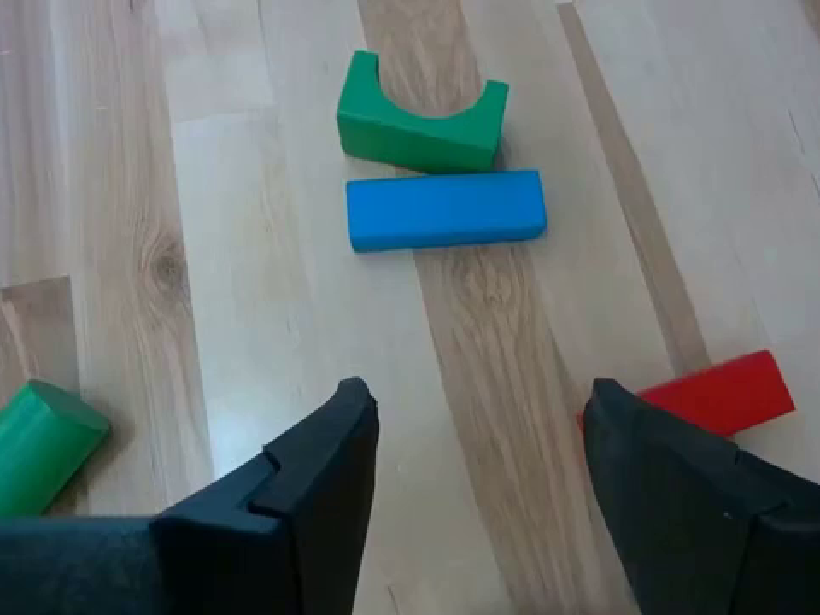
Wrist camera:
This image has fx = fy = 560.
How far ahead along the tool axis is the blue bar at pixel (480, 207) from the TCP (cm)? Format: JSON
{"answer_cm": 11.5}
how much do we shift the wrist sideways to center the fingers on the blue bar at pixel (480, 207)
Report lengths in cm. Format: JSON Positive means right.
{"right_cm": 1.0}
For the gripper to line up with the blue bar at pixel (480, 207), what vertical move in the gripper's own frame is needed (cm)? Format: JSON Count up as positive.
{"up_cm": 2.1}
